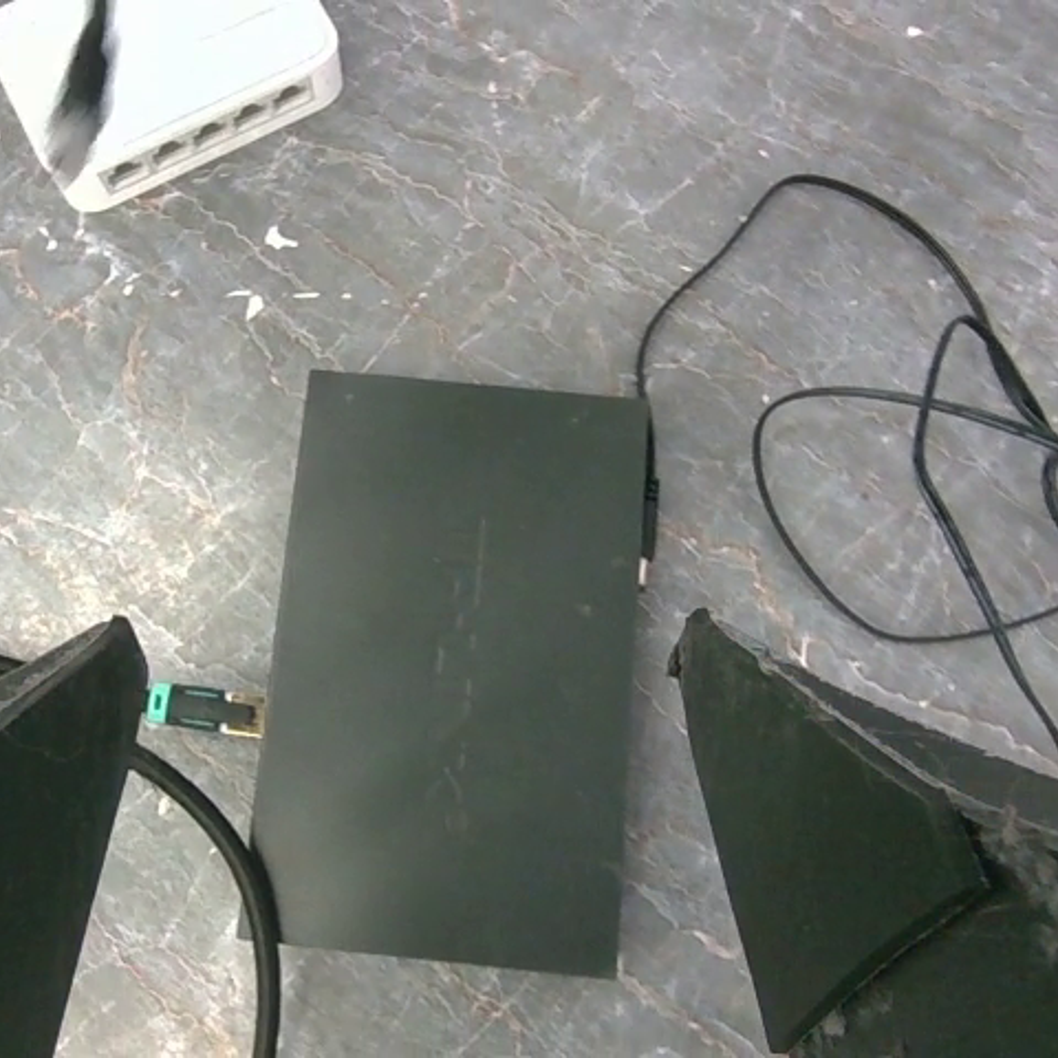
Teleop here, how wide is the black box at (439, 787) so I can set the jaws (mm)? I'd say 98 millimeters.
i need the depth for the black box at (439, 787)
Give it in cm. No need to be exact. About 26 centimeters.
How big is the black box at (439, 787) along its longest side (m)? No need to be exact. Best guess, 0.16 meters.
